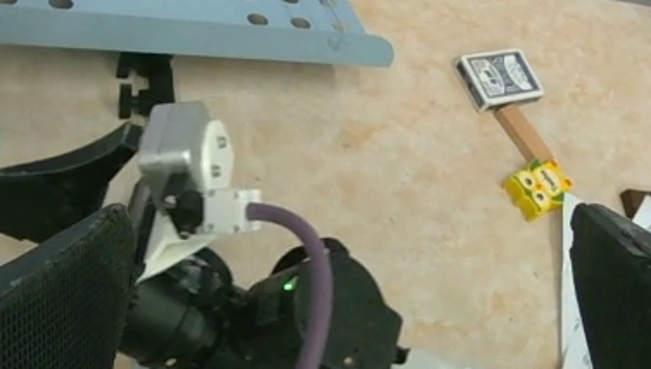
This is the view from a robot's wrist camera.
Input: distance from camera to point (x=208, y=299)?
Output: 38.9 centimeters.
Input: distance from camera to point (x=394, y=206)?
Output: 70.9 centimeters.
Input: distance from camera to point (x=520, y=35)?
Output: 89.6 centimeters.
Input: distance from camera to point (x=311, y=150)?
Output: 70.6 centimeters.
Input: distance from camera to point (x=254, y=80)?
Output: 72.3 centimeters.
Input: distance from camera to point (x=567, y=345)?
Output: 69.9 centimeters.
